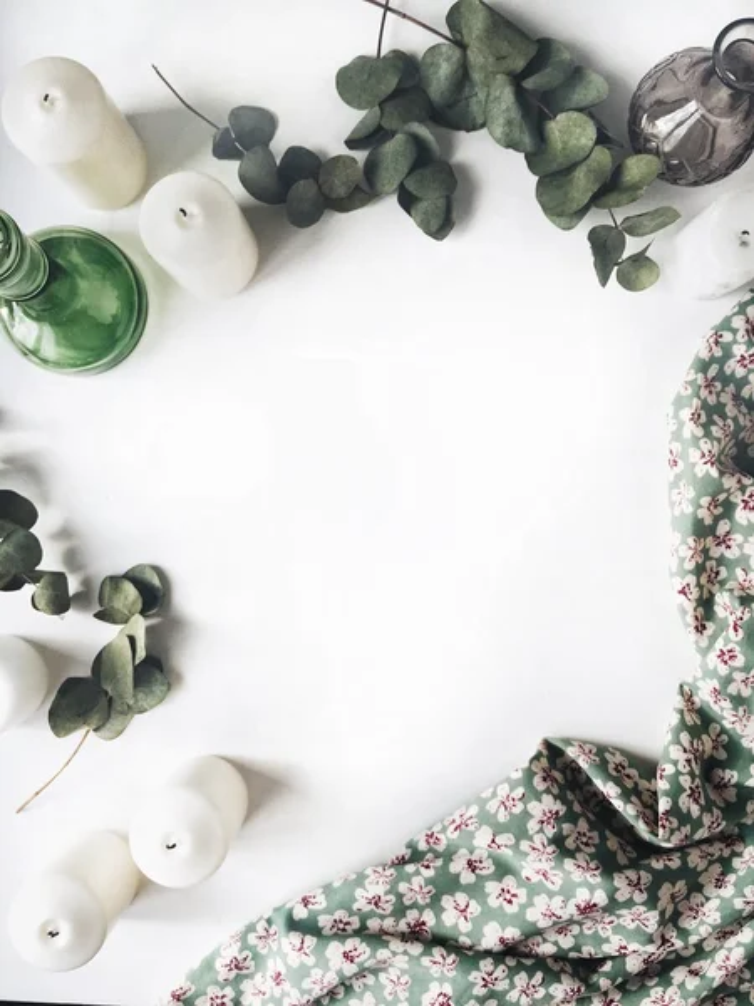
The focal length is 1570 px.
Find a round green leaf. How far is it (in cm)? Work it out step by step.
Position in the image: (511, 116)
Opposite edges: (496, 76), (528, 153)
Apparent size = sqrt((528 - 496)**2 + (153 - 76)**2) = 83 px
Physical size ~ 5.1 cm
Distance from the camera = focal length * physical size / apparent size = 1570 * 5.1 / 83 = 96.5 cm
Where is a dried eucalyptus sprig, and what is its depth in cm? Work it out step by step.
Position in the image: (114, 668)
Opposite edges: (19, 812), (154, 569)
Apparent size = sqrt((154 - 19)**2 + (812 - 569)**2) = 278 px
Physical size ~ 17.9 cm
Distance from the camera = focal length * physical size / apparent size = 1570 * 17.9 / 278 = 101.1 cm
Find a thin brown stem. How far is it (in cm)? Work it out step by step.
Position in the image: (56, 775)
Opposite edges: (19, 812), (91, 731)
Apparent size = sqrt((91 - 19)**2 + (812 - 731)**2) = 108 px
Physical size ~ 7.1 cm
Distance from the camera = focal length * physical size / apparent size = 1570 * 7.1 / 108 = 103.2 cm
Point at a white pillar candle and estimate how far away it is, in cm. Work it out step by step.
Position in the image: (74, 904)
Opposite edges: (25, 959), (126, 844)
Apparent size = sqrt((126 - 25)**2 + (959 - 844)**2) = 153 px
Physical size ~ 9.4 cm
Distance from the camera = focal length * physical size / apparent size = 1570 * 9.4 / 153 = 96.5 cm
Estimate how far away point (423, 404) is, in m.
1.004
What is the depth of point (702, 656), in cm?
98.3
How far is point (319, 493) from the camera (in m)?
1.011
